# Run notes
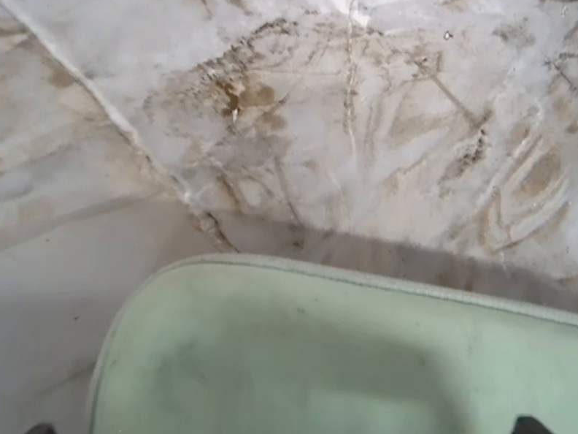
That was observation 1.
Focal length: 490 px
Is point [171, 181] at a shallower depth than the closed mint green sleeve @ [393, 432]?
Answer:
No.
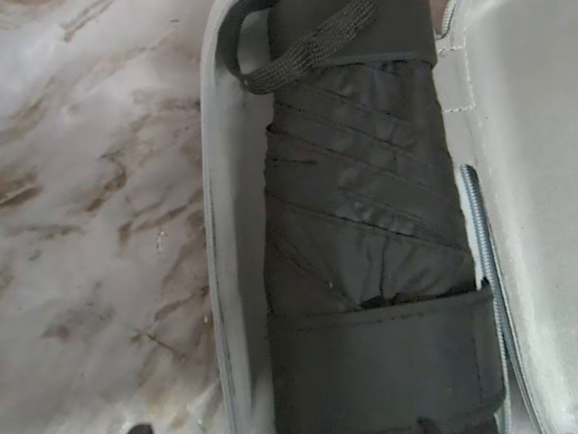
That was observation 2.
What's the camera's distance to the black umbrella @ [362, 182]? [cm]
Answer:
14.1 centimetres.
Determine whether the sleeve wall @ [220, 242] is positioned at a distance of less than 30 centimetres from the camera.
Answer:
Yes.
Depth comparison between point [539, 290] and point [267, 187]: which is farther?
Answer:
Point [539, 290].
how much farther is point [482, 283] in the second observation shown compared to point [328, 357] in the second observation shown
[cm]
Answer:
2.8 centimetres.
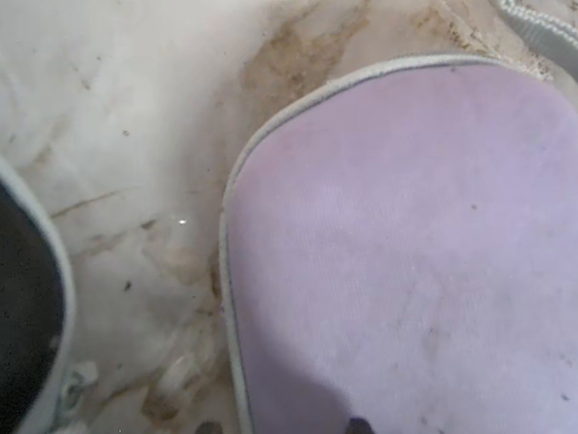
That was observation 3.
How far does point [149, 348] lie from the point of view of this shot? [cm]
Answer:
10.9 centimetres.
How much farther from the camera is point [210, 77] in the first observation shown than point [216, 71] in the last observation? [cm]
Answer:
2.9 centimetres.
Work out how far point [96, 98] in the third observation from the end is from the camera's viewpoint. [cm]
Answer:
14.0 centimetres.
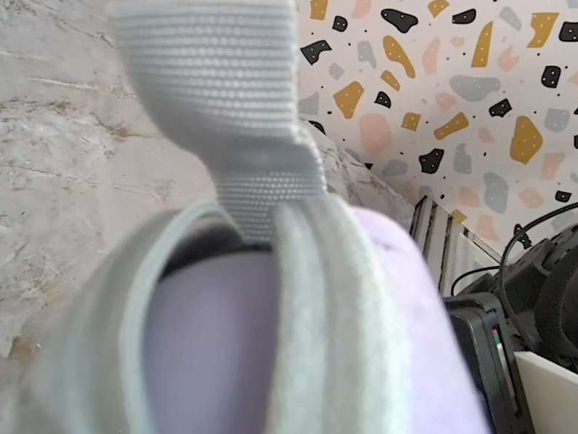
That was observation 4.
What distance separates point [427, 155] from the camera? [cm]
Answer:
73.1 centimetres.
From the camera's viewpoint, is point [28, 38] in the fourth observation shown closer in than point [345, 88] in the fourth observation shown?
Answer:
Yes.
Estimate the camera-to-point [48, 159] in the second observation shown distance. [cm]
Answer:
15.3 centimetres.
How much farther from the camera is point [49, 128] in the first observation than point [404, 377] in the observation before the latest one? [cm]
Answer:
3.9 centimetres.
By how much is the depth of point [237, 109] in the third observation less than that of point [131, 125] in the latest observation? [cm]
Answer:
37.9 centimetres.
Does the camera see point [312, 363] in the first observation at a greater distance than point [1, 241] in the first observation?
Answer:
No.
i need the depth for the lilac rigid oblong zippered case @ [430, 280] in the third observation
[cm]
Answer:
9.9 centimetres.
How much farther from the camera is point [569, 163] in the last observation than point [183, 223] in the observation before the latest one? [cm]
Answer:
56.3 centimetres.
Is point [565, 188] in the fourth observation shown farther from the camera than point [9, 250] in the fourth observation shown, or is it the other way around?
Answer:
Point [565, 188] in the fourth observation shown.
